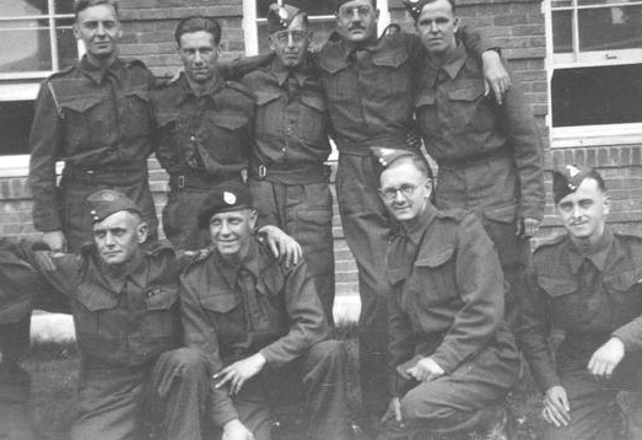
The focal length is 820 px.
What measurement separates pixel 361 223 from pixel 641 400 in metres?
1.51

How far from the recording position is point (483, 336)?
136 inches

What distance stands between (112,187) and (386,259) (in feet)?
4.72

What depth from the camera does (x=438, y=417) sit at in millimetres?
3439

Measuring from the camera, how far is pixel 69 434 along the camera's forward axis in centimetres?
410

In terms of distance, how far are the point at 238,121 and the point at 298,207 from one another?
52 centimetres

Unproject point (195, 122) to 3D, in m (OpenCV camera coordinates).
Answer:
(-0.62, -0.49, 4.12)

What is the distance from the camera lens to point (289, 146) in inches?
161

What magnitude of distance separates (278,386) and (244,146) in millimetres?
1218

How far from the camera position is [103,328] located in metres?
3.74

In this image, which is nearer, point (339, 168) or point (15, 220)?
point (339, 168)

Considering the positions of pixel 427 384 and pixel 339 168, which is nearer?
pixel 427 384

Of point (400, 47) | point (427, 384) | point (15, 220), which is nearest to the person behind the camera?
point (427, 384)

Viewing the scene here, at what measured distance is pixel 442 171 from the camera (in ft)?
13.5

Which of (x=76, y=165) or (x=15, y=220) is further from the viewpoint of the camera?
(x=15, y=220)

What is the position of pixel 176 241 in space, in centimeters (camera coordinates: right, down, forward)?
(-74, 11, 425)

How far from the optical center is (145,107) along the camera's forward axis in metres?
4.24

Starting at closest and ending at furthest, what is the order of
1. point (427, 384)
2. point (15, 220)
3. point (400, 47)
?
point (427, 384)
point (400, 47)
point (15, 220)

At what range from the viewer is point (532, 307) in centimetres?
376

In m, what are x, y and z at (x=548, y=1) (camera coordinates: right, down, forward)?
(1.67, -1.60, 6.02)

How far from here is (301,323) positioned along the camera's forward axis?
3.66m

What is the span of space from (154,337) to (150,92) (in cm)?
128

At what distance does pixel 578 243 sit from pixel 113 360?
2.18 m
